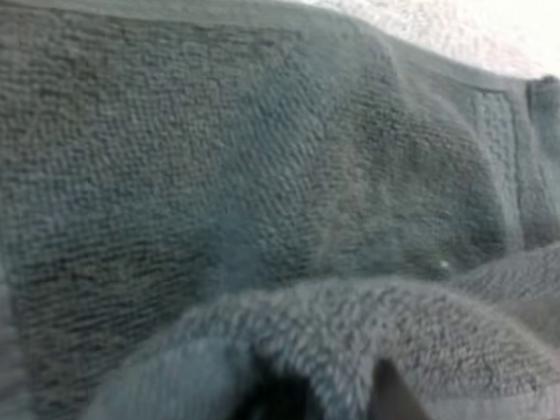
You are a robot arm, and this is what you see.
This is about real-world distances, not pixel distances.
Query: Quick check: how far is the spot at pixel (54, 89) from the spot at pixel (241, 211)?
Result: 1.4 in
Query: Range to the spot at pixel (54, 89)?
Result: 3.9 in
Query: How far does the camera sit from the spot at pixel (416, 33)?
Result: 8.6 in
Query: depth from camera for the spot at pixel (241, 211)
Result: 4.6 in
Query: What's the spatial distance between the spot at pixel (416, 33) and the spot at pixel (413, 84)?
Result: 2.8 in
